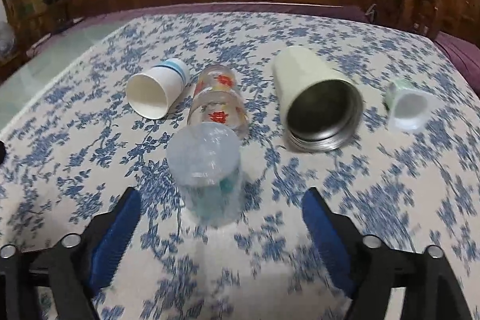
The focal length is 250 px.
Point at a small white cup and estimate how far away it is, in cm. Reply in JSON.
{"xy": [153, 90], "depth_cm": 31.2}
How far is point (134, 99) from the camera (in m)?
0.329
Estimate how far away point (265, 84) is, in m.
0.371
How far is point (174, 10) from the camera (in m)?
1.199
